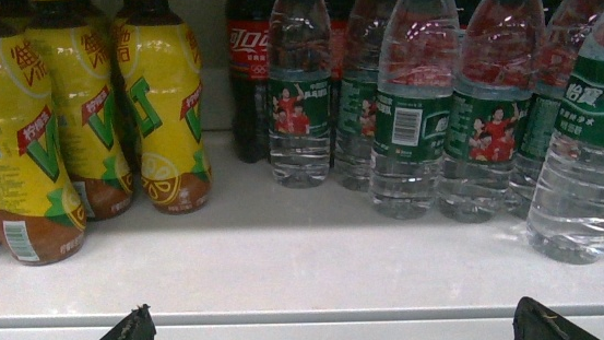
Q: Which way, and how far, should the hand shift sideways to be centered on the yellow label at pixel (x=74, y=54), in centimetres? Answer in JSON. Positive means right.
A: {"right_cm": -17.2}
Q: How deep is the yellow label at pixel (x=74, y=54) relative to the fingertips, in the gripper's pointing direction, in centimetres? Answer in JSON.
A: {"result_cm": 28.4}
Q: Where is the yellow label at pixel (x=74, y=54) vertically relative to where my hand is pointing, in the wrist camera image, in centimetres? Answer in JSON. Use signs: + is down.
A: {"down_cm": -1.5}
